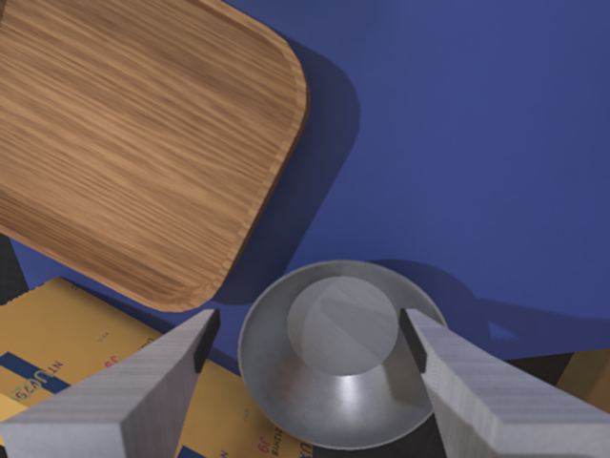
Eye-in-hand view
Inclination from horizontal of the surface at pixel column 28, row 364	90 degrees
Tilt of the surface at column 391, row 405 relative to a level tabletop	59 degrees
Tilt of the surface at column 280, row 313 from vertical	40 degrees
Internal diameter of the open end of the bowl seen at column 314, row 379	8.5 centimeters
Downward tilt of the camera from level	75 degrees
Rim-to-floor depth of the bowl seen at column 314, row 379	2.7 centimeters
